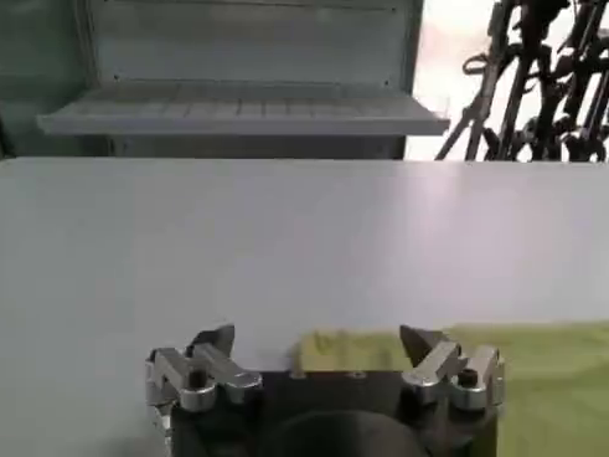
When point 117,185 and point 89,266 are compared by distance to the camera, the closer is point 89,266.
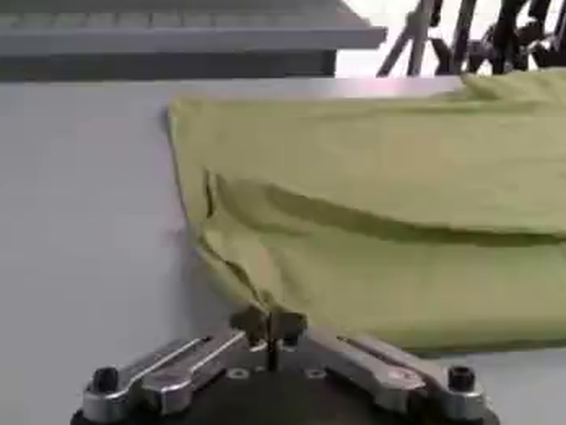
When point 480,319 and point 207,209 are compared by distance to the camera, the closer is point 480,319.
